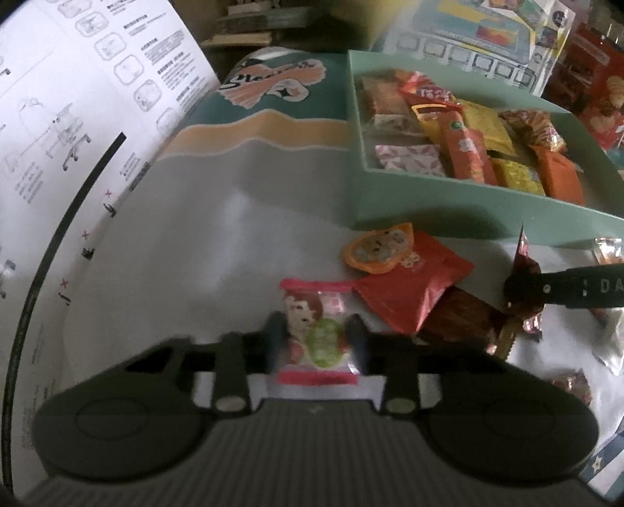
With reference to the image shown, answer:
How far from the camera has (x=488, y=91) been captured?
1.008 ft

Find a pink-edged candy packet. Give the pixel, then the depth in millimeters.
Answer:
(316, 332), 145 millimeters

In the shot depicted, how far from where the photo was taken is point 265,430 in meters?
0.052

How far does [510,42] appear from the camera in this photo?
10.75 inches

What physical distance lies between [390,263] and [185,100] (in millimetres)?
336

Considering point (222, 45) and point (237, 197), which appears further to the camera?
point (222, 45)

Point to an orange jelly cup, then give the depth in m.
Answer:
(376, 248), 0.187 m

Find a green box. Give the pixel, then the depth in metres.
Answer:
(449,203), 0.180 metres

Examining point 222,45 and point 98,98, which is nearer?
point 98,98

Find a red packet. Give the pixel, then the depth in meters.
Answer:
(410,289), 0.166 meters

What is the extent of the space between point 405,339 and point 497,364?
3.5 cm

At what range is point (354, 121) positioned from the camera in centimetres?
21.1

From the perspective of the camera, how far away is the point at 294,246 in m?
0.202

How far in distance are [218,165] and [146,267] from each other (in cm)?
11.4

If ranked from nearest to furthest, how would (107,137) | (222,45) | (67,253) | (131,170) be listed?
1. (67,253)
2. (107,137)
3. (131,170)
4. (222,45)

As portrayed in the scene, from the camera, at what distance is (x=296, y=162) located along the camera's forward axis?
24.9cm

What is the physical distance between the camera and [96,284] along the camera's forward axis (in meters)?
0.178

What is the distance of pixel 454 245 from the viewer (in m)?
0.207

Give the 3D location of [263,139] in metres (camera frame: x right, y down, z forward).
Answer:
(-0.050, -0.109, 0.266)

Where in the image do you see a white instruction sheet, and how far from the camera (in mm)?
(78, 137), 183 mm

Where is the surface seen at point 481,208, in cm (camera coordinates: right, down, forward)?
(11.7, -3.0, 18.0)

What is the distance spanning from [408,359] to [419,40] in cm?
42.9
